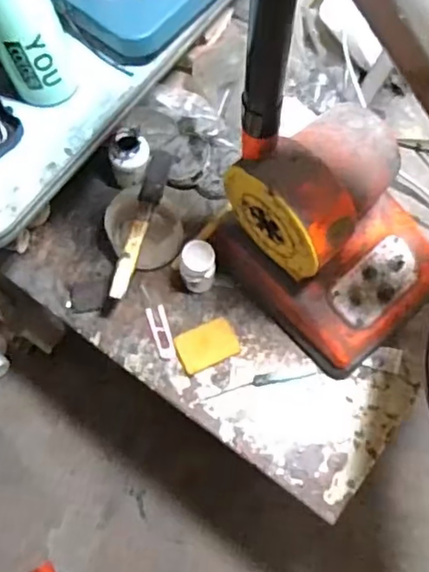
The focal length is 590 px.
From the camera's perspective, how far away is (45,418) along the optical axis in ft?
3.492

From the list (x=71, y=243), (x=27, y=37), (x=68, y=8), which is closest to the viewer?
(x=27, y=37)

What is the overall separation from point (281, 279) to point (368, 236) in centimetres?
11.0

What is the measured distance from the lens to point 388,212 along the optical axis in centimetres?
66.0

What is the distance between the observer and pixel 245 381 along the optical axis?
696 millimetres

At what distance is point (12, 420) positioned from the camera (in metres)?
1.060

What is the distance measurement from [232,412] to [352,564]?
0.471 metres

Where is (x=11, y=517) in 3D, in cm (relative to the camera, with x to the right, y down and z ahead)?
(-34.7, 39.9, 101.5)

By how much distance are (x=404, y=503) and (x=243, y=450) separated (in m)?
0.479

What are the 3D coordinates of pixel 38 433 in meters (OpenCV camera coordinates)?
(-0.314, 0.266, 1.057)

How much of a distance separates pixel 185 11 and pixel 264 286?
30.7 centimetres

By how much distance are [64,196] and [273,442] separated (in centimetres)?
40.9

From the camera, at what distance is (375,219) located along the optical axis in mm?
656

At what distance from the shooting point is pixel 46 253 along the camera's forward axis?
0.754m

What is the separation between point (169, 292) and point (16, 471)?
529 millimetres

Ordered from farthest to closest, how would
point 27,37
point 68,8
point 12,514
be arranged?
point 12,514
point 68,8
point 27,37

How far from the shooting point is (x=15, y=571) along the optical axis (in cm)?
99.1

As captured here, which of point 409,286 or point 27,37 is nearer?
point 27,37

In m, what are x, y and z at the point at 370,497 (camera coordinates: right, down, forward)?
(0.268, 0.363, 0.994)

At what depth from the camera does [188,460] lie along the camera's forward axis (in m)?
1.030

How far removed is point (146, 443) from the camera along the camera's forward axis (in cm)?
103.6

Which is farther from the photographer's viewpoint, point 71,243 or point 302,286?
point 71,243

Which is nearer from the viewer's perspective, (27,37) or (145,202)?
(27,37)
